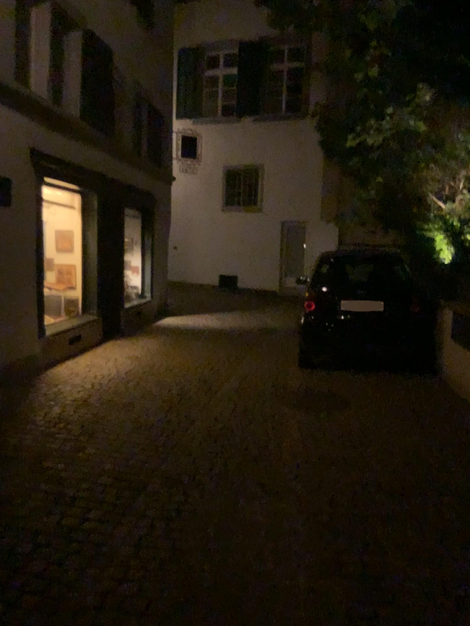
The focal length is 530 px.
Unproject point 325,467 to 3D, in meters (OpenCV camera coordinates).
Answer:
(0.64, 1.13, 3.71)

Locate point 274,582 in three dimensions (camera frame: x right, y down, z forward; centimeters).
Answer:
(18, 125, 241)

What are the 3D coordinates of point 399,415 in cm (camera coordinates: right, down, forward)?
(146, 97, 470)

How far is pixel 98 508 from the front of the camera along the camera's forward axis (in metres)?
3.05

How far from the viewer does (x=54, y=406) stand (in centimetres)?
472

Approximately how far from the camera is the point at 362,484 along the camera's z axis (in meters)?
3.45

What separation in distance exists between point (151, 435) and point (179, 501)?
1149 millimetres

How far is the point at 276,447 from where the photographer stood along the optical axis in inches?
160

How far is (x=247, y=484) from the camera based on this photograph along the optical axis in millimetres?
3412

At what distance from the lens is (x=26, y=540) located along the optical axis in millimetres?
2686

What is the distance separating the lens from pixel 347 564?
8.32ft

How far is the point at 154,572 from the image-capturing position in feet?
8.09

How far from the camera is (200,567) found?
2.50m

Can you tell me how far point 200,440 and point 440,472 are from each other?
1781 millimetres
